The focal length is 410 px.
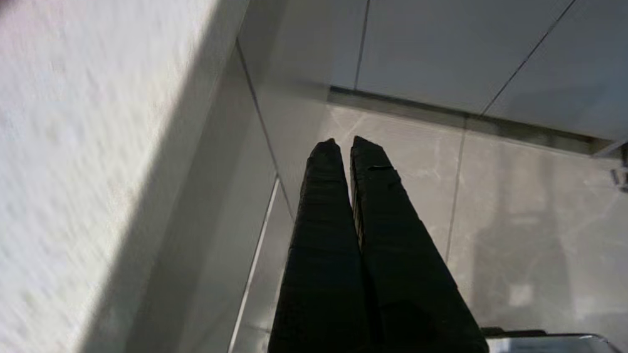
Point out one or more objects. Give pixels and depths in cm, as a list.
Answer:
- countertop (32,191): 15.9 cm

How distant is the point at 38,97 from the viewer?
0.169 metres

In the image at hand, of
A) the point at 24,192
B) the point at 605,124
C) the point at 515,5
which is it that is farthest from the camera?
the point at 605,124

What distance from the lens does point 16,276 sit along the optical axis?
0.154 m

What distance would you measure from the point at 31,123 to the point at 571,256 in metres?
1.113

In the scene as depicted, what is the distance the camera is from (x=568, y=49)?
72.9 centimetres

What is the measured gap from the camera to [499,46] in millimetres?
761

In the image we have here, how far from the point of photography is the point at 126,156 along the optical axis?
0.169m

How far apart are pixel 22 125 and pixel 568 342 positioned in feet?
2.763

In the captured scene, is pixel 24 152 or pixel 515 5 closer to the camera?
pixel 24 152

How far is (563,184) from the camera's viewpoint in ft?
3.376

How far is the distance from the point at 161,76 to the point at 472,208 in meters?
0.953

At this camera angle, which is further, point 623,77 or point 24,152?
point 623,77

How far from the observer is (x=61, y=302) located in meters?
0.157

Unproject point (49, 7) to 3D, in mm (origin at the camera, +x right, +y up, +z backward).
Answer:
(-122, 78, -182)

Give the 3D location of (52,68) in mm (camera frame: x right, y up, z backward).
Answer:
(-115, 47, -173)

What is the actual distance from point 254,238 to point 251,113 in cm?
19.2

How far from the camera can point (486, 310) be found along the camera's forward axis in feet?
3.100
